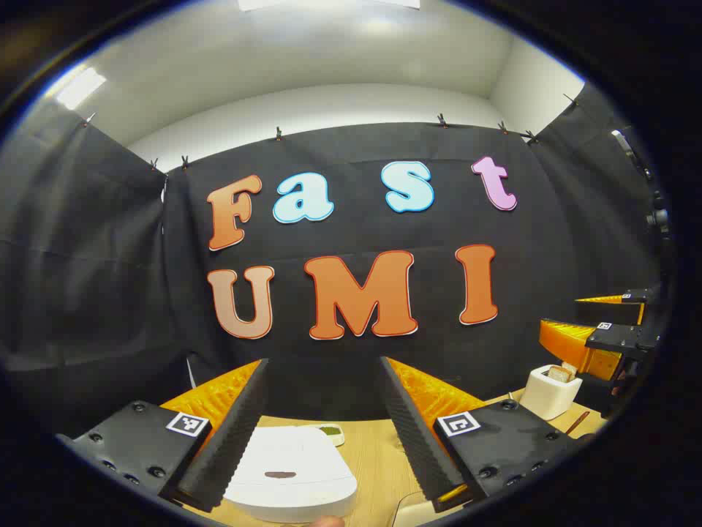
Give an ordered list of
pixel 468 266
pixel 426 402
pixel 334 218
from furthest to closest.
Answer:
pixel 334 218
pixel 468 266
pixel 426 402

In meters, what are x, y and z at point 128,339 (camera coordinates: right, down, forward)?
(-0.790, 0.321, 0.511)

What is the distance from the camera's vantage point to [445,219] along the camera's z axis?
0.729 metres

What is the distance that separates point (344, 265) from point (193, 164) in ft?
3.492

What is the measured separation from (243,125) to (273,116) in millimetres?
204

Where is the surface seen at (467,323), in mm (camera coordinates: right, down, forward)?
(381, 212, 667)

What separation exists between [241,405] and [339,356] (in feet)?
2.319

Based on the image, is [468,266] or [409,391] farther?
[468,266]

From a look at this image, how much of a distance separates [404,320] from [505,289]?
1.181 ft

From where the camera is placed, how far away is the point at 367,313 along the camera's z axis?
0.720 metres

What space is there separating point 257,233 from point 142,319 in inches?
24.69

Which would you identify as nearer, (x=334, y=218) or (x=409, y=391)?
(x=409, y=391)

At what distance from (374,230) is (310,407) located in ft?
2.542

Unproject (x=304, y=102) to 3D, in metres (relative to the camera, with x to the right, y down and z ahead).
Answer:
(-0.234, -1.091, 1.068)

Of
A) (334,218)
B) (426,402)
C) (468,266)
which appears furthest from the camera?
(334,218)

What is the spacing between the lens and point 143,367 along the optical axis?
1.738 ft

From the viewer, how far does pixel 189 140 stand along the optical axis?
112.0 centimetres

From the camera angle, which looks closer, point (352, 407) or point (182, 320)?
point (352, 407)

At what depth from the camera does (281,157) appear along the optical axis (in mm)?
875

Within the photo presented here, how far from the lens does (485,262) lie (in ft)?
2.212

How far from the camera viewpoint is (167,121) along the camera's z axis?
3.889 feet

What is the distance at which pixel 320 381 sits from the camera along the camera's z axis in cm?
73.4

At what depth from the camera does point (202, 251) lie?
2.849ft
